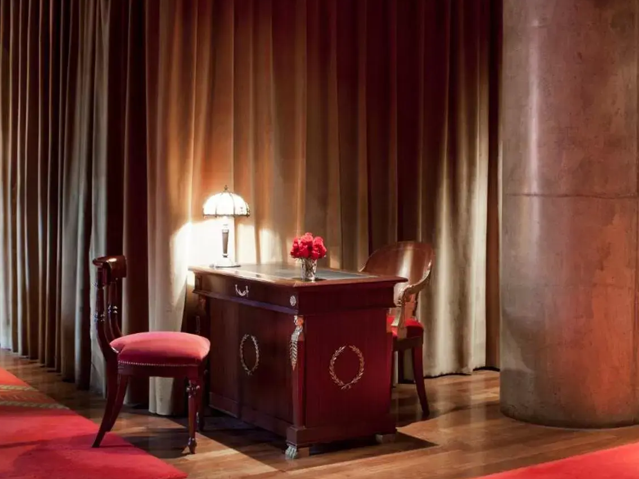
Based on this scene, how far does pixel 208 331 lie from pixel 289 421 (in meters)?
0.98

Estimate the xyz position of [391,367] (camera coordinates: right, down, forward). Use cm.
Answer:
(39, 70, 581)

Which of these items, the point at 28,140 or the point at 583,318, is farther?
the point at 28,140

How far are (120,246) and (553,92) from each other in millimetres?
2815

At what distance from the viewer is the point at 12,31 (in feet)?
27.3

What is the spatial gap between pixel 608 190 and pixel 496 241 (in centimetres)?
187

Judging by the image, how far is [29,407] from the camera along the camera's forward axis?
6383mm

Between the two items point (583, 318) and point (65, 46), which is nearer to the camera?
point (583, 318)

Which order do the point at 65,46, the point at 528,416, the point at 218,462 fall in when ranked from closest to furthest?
1. the point at 218,462
2. the point at 528,416
3. the point at 65,46

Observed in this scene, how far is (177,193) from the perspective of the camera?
6260 millimetres

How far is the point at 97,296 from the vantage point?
221 inches

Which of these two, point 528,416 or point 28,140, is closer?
point 528,416

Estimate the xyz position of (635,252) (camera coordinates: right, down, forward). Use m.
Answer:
(1.82, 0.07, 6.16)

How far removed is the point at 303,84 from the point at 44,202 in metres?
2.26

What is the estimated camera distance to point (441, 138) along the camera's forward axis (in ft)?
24.8

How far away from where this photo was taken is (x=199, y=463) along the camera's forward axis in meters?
5.23

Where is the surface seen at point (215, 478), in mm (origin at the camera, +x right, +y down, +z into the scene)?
(-488, 1120, 4987)

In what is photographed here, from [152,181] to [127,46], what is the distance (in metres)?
0.90

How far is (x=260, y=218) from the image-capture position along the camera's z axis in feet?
21.7

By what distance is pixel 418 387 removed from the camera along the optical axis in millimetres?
6458

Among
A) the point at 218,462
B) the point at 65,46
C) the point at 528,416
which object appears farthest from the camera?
the point at 65,46

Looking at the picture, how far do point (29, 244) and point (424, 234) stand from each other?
3.01 m

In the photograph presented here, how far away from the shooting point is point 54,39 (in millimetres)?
7562
